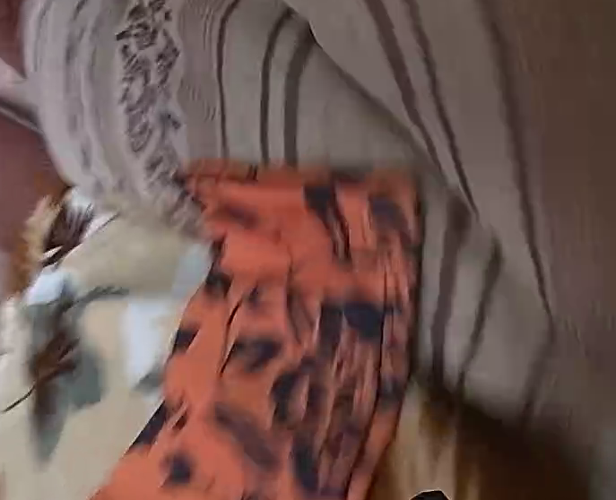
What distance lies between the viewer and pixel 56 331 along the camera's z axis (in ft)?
1.00

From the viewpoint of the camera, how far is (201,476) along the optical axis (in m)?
0.20

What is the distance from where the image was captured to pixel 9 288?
0.41 m

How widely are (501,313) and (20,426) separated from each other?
0.27 meters

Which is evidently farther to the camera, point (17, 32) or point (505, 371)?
point (17, 32)

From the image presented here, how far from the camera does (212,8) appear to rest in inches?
9.41

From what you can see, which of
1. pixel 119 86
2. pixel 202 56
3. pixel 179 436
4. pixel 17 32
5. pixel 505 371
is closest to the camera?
pixel 505 371

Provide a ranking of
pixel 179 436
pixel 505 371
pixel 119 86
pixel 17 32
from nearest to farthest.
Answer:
pixel 505 371
pixel 179 436
pixel 119 86
pixel 17 32

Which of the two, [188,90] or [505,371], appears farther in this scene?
[188,90]

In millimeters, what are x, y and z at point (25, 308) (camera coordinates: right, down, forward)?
(-194, 38, 344)

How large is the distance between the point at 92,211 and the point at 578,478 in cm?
31.6

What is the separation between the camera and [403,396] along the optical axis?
0.17m

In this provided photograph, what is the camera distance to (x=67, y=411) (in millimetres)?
263

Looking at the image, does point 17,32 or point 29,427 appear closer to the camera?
point 29,427

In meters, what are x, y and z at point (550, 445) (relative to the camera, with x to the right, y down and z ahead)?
(0.073, 0.052, 0.141)

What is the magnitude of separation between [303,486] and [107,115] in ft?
0.77

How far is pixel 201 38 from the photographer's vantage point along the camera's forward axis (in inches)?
9.62

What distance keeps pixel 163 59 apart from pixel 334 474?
20.9 centimetres

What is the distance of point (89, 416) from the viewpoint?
25.2 cm

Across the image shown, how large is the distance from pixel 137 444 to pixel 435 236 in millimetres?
149

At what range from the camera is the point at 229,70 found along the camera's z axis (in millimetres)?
234

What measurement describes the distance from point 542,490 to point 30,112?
46.9cm

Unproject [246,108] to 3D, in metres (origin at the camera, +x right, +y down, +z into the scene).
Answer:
(-0.024, -0.060, 0.230)
